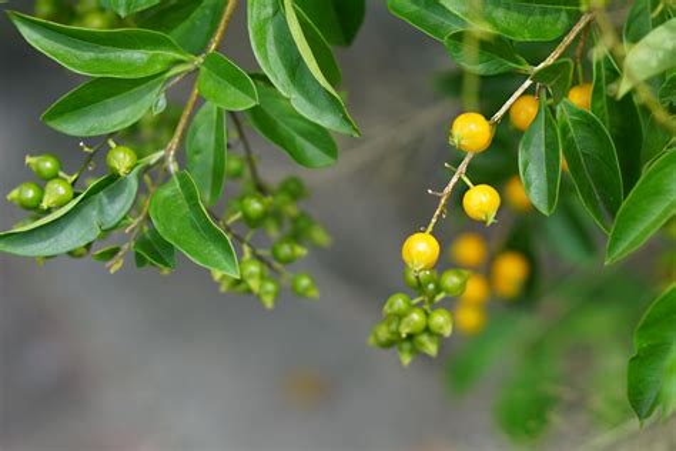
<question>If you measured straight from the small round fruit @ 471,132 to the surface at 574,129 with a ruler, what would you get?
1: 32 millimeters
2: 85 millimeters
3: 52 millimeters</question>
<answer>1</answer>
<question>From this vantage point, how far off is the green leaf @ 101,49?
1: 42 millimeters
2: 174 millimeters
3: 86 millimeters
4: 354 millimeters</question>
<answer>4</answer>
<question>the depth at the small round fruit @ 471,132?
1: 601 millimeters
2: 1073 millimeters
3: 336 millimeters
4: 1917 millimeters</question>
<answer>3</answer>
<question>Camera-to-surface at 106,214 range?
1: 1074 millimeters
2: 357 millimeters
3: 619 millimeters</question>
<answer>2</answer>
